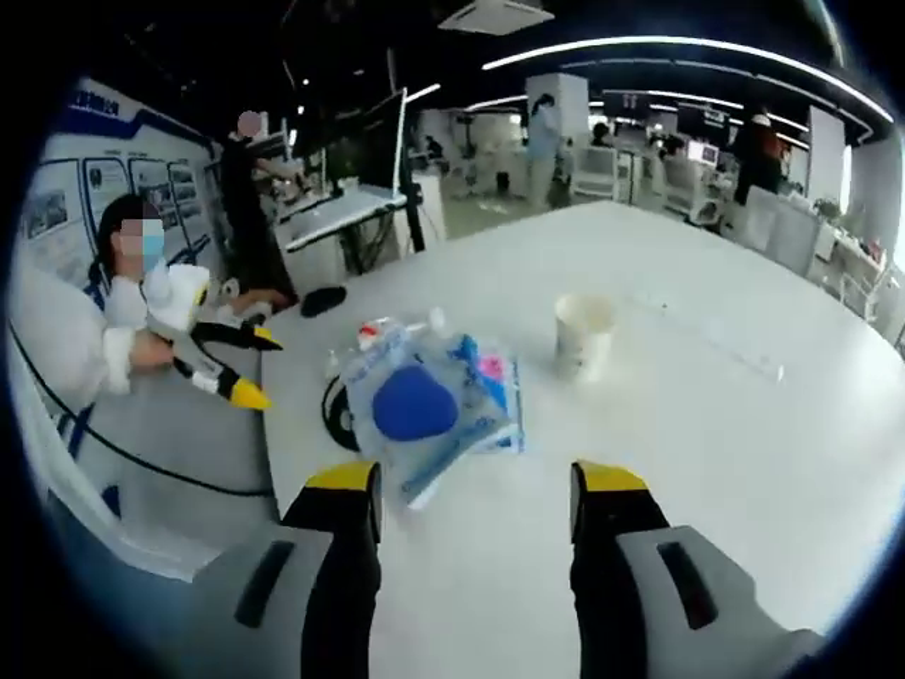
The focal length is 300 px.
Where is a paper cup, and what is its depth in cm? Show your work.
Position in the image: (586, 317)
Opposite edges: (584, 294), (584, 381)
Size in the image = 381 - 294 = 87 px
Real size ≈ 9.7 cm
Distance from the camera = focal length * real size / size in the image = 300 * 9.7 / 87 = 33.4 cm
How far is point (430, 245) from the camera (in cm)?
211.5
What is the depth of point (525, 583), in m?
0.165
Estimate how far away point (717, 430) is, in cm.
23.1
